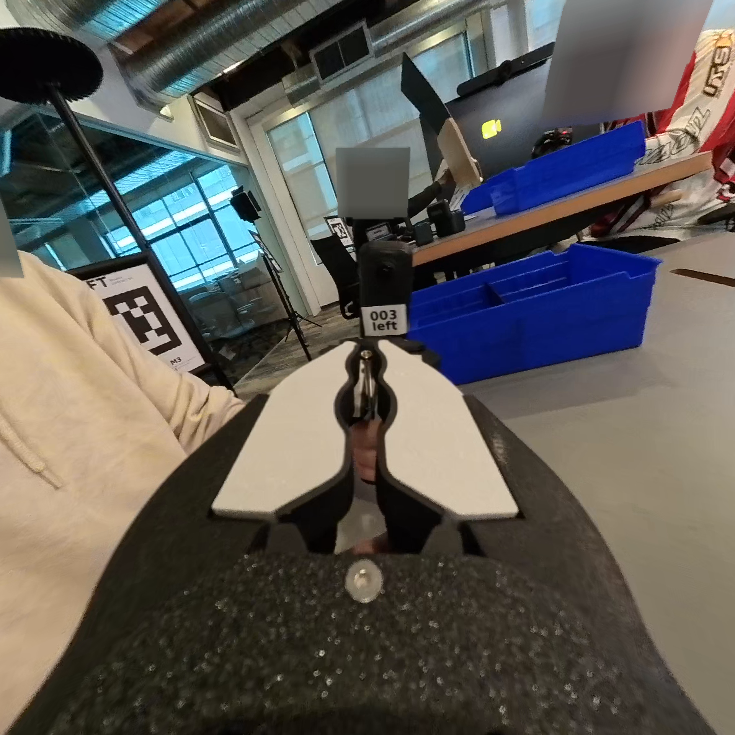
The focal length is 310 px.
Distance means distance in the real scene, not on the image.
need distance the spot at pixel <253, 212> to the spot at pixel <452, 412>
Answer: around 408.4 centimetres
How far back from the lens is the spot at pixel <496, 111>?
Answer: around 316.7 centimetres
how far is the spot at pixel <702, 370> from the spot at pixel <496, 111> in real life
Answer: around 400.8 centimetres
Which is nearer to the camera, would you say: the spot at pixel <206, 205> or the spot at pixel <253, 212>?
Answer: the spot at pixel <253, 212>
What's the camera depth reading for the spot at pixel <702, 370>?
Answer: around 30.9 centimetres
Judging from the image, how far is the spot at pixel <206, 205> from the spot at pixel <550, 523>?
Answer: around 549.2 centimetres
